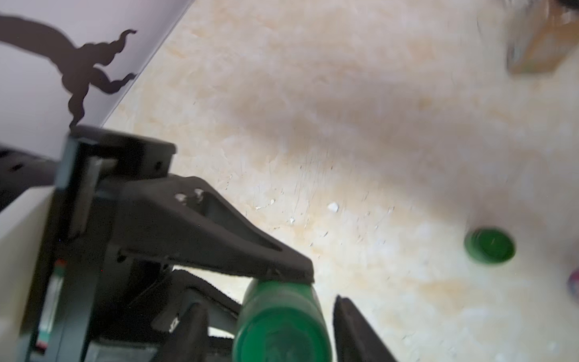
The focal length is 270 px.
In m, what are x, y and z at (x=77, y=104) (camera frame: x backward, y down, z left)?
(-0.494, -0.143, 0.424)

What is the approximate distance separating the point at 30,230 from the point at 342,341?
0.10m

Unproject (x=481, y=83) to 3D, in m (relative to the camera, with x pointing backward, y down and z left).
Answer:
(-0.340, -0.112, -0.233)

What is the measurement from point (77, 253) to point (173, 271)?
68 mm

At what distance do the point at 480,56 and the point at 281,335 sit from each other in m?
0.40

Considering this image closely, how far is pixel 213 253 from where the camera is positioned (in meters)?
0.10

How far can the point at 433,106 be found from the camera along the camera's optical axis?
0.35m

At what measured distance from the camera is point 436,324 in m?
0.30

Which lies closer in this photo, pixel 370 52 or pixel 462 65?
pixel 462 65

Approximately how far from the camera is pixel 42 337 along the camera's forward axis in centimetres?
8.9

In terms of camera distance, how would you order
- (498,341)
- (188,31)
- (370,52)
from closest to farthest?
(498,341), (370,52), (188,31)

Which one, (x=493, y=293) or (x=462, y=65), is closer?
(x=493, y=293)

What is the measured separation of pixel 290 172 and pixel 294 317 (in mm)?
289

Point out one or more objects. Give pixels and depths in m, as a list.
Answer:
- green paint jar [276,294]: 0.096 m
- lid [280,359]: 0.089 m

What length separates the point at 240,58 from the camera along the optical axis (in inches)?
17.50

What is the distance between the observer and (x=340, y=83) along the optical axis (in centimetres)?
38.7

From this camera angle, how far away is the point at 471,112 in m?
0.34

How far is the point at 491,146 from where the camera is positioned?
12.66 inches
